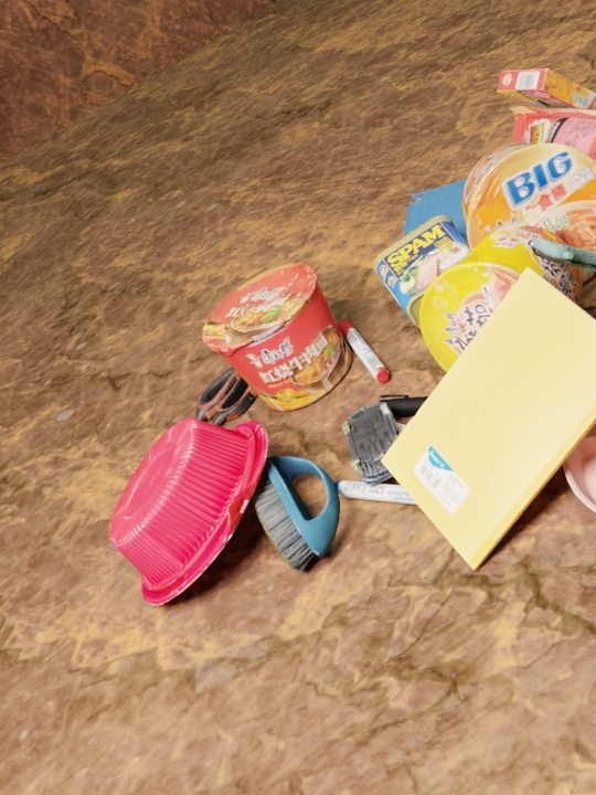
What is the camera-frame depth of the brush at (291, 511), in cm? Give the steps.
Opposite edges: (297, 457), (297, 570)
True size across the view ≈ 10.0 cm
Size in pixels = 570 - 457 = 113 px
Focal length ≈ 1010 px
Distance = focal length × true size / size in pixels = 1010 × 10.0 / 113 = 89.4 cm
